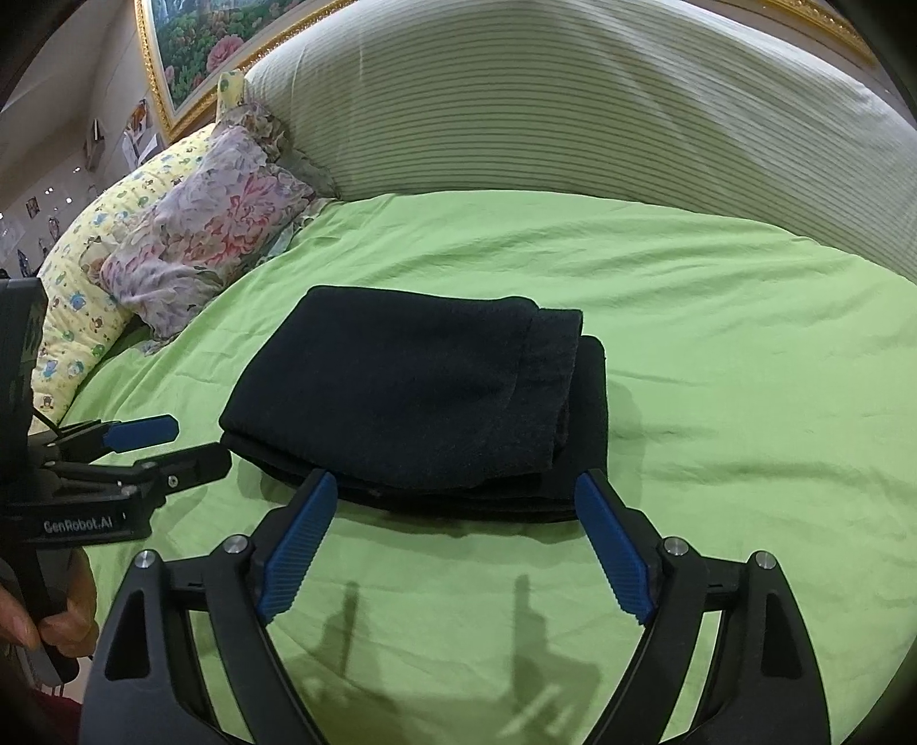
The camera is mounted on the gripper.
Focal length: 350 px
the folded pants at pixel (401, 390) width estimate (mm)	152
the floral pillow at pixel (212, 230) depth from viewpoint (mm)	477
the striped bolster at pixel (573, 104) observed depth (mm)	348
